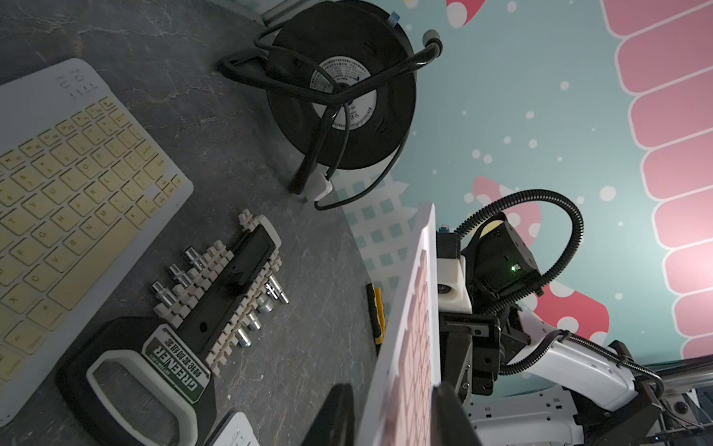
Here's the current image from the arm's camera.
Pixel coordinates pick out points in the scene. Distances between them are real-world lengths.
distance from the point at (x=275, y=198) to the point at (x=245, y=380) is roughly 25.7 centimeters
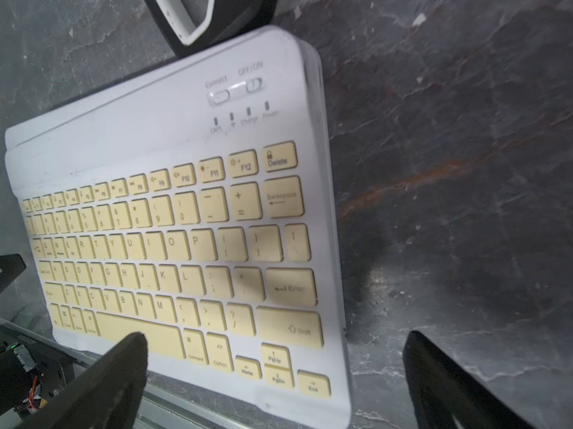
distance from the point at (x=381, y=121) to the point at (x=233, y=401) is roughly 19.9 centimeters
